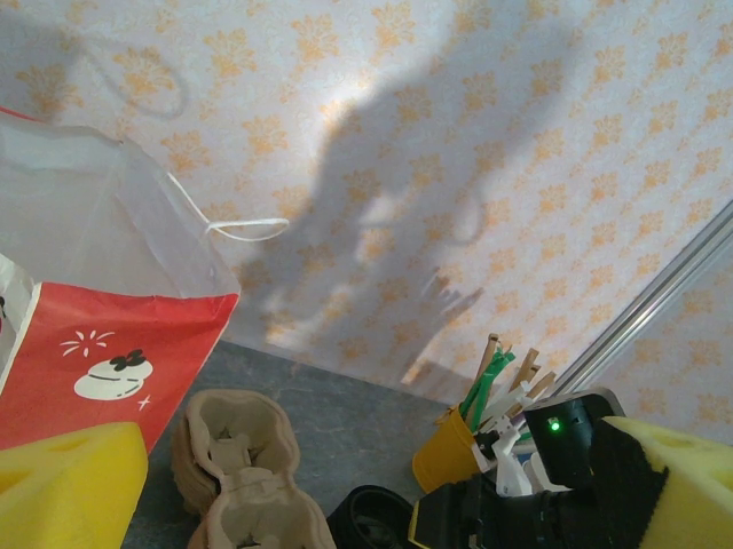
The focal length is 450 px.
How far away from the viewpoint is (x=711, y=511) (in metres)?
0.06

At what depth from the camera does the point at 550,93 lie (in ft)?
1.99

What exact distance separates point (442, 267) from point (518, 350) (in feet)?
0.93

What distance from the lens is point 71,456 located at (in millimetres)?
75

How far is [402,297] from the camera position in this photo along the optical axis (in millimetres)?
733

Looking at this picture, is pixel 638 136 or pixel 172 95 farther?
pixel 638 136

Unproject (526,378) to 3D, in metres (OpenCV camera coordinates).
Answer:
(0.220, 0.136, 0.597)

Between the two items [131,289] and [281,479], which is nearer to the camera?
[131,289]

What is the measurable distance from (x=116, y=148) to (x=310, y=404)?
0.42 meters

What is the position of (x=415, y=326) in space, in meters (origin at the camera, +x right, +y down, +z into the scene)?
(0.093, 0.088, 0.774)

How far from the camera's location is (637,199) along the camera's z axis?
0.74 m

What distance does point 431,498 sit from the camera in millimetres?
407

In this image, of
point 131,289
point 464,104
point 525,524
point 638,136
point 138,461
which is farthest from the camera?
point 638,136

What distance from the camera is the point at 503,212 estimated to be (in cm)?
69.3

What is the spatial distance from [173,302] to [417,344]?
0.60 metres

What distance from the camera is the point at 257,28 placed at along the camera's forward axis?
48.3cm

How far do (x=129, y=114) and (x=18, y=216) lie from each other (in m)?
0.19

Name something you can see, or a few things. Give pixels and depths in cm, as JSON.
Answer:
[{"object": "red-and-white paper bag", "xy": [103, 343], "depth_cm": 22.7}]
